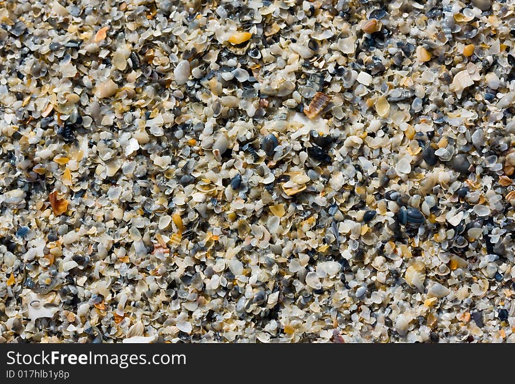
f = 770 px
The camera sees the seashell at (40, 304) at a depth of 9 inches.
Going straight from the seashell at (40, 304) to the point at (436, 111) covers 5 inches.
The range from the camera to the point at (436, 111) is 9 inches.
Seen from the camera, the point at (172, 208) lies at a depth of 9 inches.
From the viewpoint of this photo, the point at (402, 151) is 9 inches away.
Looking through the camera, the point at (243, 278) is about 9 inches away.
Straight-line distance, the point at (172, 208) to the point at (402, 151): 3 inches.
